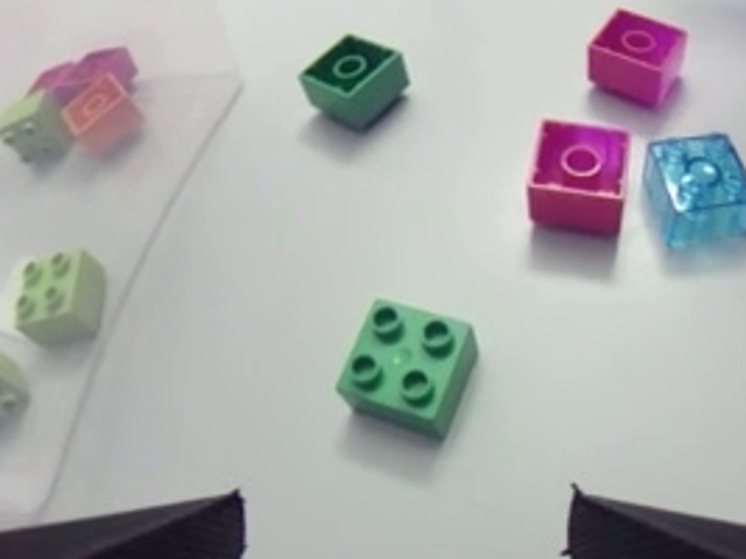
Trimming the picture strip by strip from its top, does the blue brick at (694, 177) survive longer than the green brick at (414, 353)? No
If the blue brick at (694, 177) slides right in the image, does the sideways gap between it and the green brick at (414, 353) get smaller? No
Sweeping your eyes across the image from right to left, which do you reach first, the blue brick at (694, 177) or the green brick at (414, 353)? The blue brick
